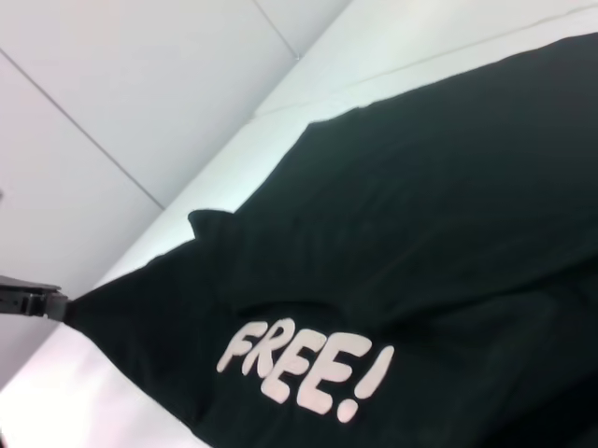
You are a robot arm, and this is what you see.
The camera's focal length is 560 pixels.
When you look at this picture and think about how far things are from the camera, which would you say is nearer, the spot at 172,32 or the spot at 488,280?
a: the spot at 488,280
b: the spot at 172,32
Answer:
a: the spot at 488,280
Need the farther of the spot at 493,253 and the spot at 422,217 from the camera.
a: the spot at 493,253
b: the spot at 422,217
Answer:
b: the spot at 422,217
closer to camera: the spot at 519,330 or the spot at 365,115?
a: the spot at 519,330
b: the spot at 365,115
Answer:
a: the spot at 519,330
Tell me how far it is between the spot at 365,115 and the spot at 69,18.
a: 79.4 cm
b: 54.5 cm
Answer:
b: 54.5 cm
